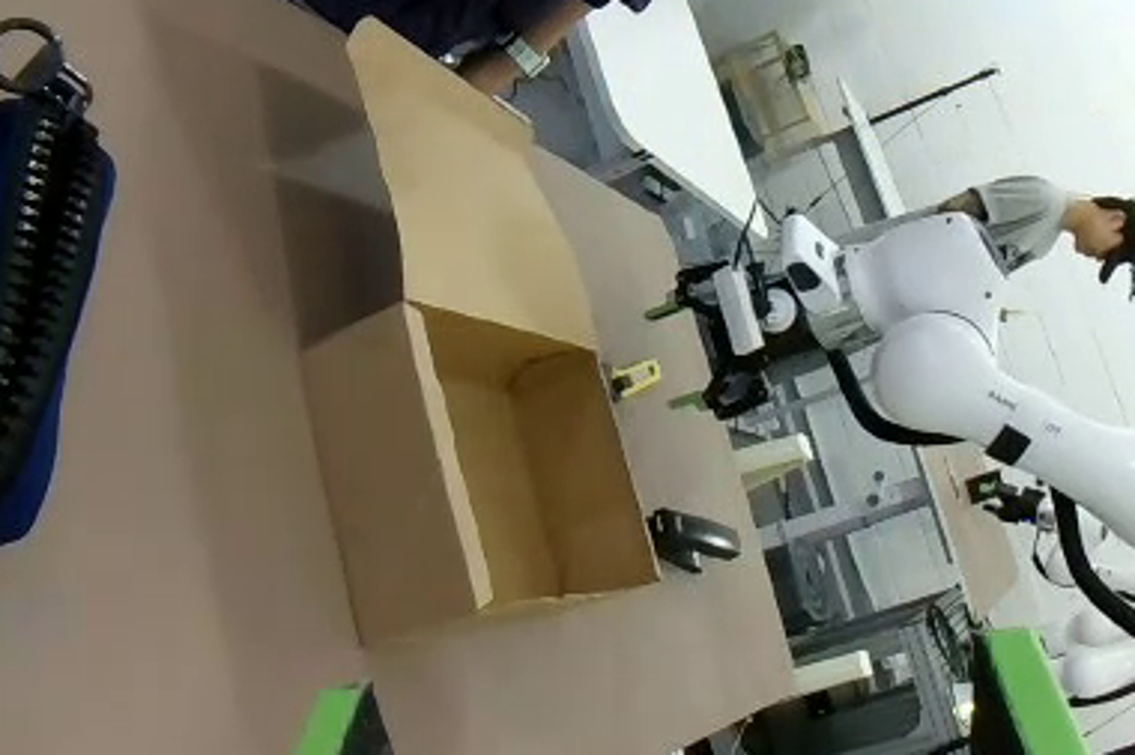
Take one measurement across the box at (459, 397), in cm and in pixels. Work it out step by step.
Physical span ≈ 41.1 cm
Endpoints: (371, 23), (510, 610)
Span in the image = √((510 - 371)² + (610 - 23)²) = 603 px
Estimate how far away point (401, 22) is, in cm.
84.8
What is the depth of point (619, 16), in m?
1.46
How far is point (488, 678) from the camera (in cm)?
68.9
